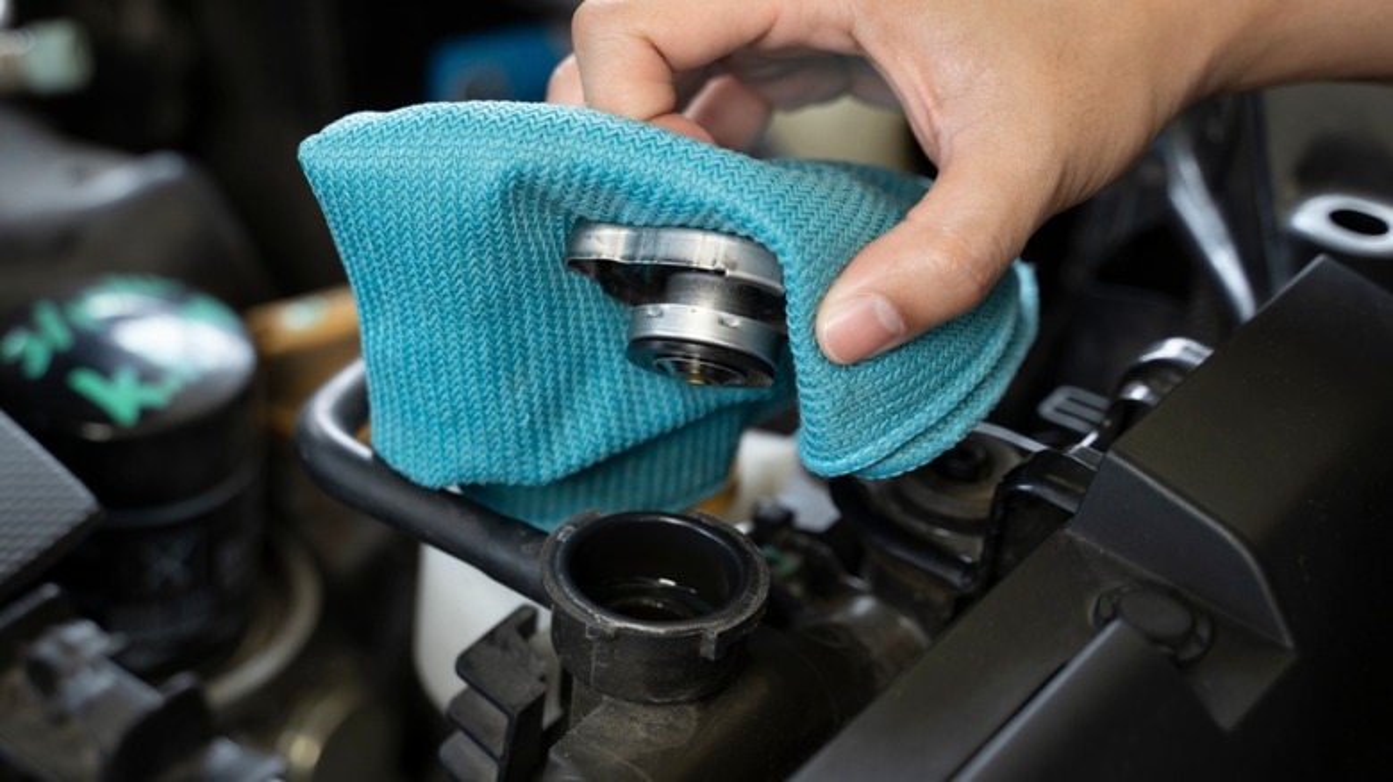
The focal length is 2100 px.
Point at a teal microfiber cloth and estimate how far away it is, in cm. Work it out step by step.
Location: (558, 338)
Endpoints: (343, 257), (1008, 381)
Span in the image = √((1008 - 343)² + (381 - 257)²) = 676 px
True span ≈ 17.0 cm
Distance from the camera = focal length · true span / span in the image = 2100 · 17.0 / 676 = 52.8 cm
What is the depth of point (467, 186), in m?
0.50
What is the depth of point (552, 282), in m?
0.53
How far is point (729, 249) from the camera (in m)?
0.50
